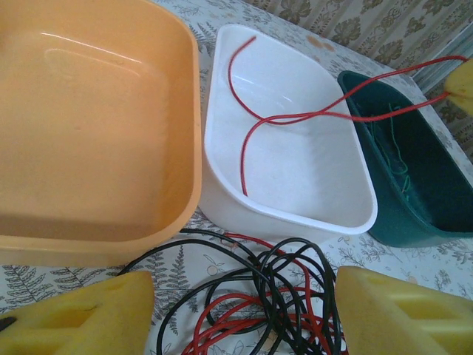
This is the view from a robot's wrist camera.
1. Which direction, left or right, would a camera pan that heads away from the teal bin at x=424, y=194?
left
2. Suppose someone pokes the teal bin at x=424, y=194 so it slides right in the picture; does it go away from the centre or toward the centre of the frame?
away from the centre
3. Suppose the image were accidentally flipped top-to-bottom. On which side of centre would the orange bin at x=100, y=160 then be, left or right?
left
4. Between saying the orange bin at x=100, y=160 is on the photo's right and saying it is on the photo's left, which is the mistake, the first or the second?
the first
